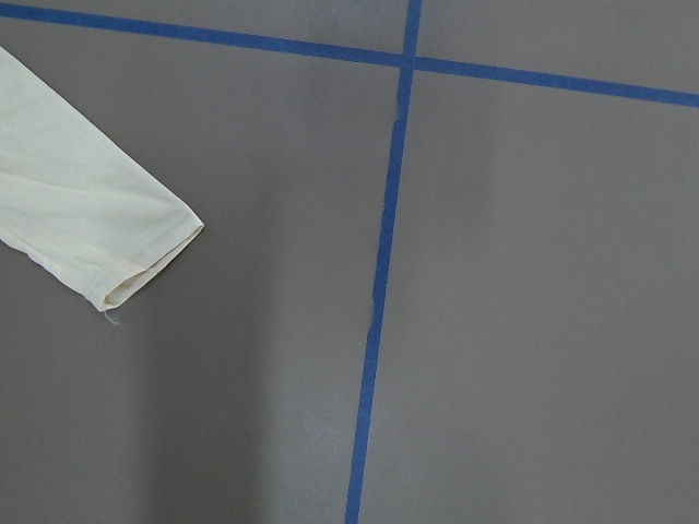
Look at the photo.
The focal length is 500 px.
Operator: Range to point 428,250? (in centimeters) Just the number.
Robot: 38.4
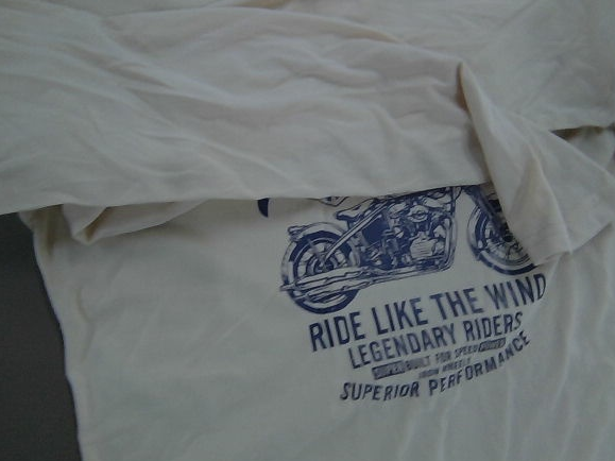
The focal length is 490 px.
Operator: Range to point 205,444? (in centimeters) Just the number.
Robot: 27.5
